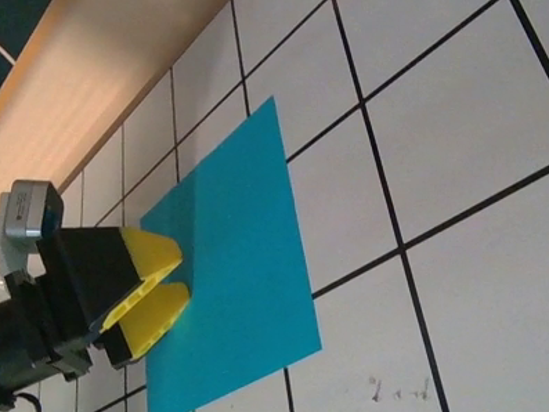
estimated 3D distance, point 239,277 to the sheet at 237,246	2.4 cm
estimated 3D distance, point 522,87 to point 177,72	36.5 cm
the sheet at 237,246 depth from viewpoint	39.4 cm
farther one between point 97,387 and point 69,179	Point 69,179
estimated depth of point 541,86	24.6 cm
